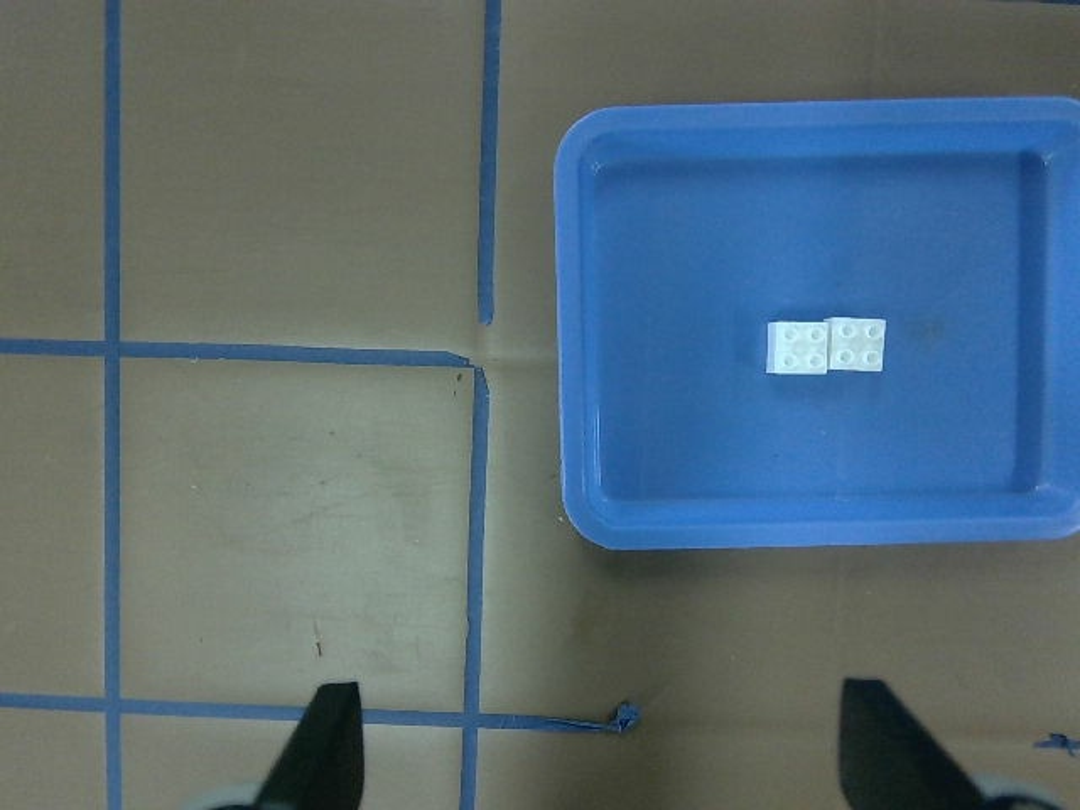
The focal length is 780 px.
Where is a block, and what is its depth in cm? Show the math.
Pixel: (797, 341)
Edge pixels: (768, 348), (827, 348)
Span in pixels = 827 − 768 = 59 px
Real span ≈ 3.6 cm
Distance = focal length × real span ÷ span in pixels = 780 × 3.6 ÷ 59 = 47.6 cm
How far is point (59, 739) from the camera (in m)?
0.525
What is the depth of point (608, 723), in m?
0.519
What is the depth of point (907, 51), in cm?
48.4
